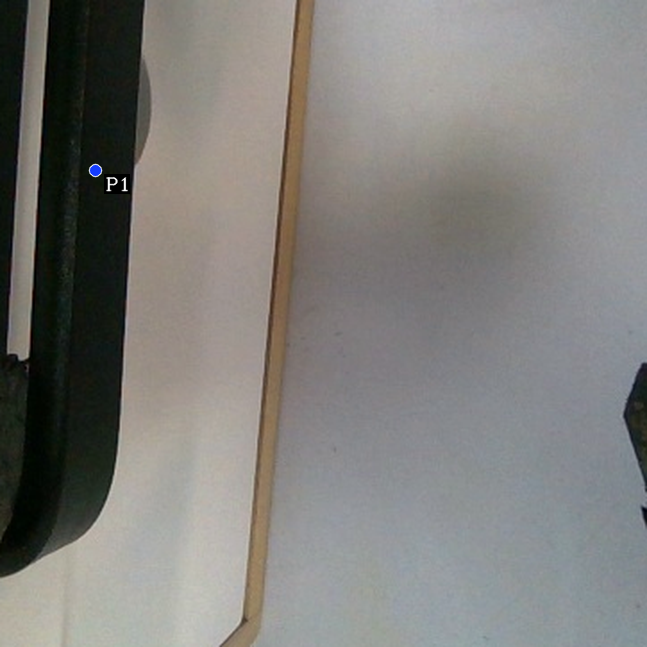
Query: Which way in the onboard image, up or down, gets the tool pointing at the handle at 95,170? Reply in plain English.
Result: That's a move up.
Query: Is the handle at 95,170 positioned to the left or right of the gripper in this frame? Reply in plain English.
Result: For the handle at 95,170, it's left.
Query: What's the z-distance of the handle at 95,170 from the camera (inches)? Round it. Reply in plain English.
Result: 4 inches.
